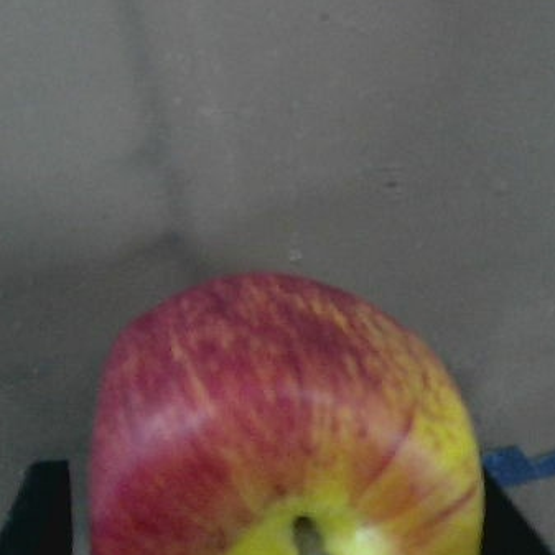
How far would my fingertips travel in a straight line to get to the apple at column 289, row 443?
59 millimetres

